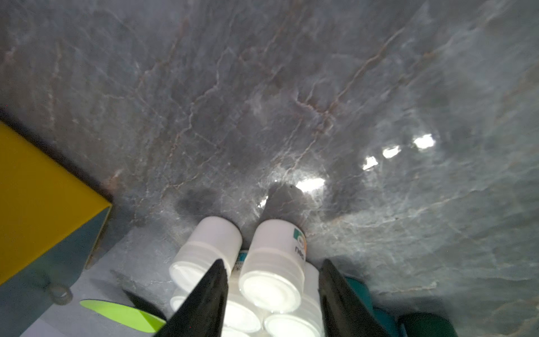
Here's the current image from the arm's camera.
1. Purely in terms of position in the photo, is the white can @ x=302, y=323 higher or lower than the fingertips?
lower
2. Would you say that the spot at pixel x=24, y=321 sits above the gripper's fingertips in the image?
no
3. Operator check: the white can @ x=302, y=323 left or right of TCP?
right
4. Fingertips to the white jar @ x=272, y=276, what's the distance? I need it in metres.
0.003 meters
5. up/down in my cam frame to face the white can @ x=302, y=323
down
